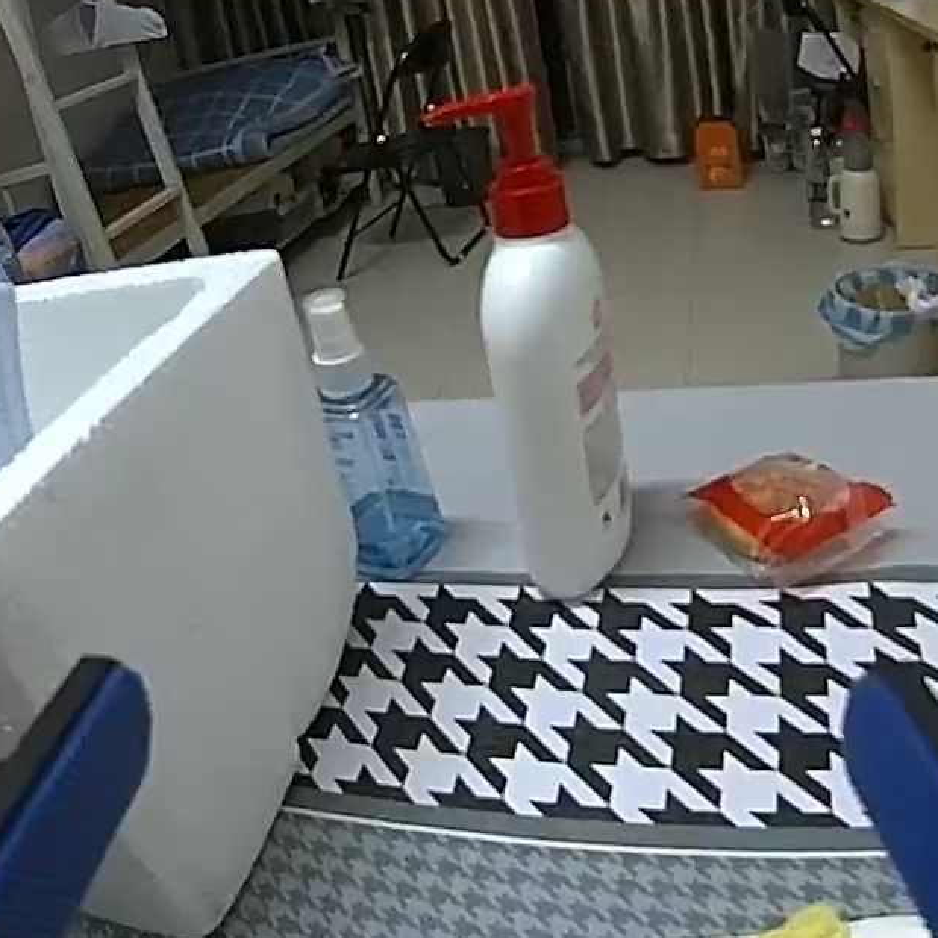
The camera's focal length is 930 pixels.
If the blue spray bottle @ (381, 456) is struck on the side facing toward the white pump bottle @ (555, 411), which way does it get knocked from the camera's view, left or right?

left

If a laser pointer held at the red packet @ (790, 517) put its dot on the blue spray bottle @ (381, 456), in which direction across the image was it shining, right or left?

left

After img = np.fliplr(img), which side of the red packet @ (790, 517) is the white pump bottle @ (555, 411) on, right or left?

right

